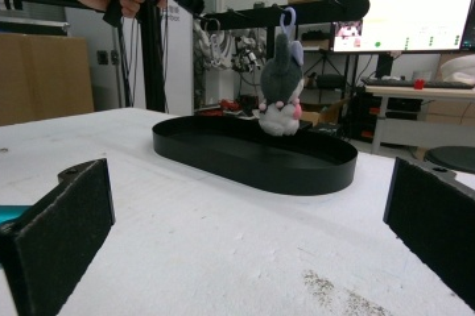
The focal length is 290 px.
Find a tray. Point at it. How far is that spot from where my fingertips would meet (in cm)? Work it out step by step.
Where the fingertips would meet: at (240, 174), depth ≈ 11.2 cm
Tray: at (306, 174), depth ≈ 27.9 cm
Ahead = object depth − fingertip depth = 27.9 − 11.2 = 16.7 cm
Right of the fingertips ≈ 7.8 cm
Down from the fingertips ≈ 1.0 cm
Straight-line distance = √(ahead² + right² + down²) = √(16.7² + 7.8² + 1.0²) = 18.5 cm
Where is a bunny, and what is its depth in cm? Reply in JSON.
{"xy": [281, 84], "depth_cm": 35.7}
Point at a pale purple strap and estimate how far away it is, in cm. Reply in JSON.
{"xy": [286, 16], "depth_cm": 35.7}
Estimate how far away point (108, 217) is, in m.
0.091
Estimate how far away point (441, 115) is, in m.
1.898
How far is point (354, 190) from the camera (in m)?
0.301
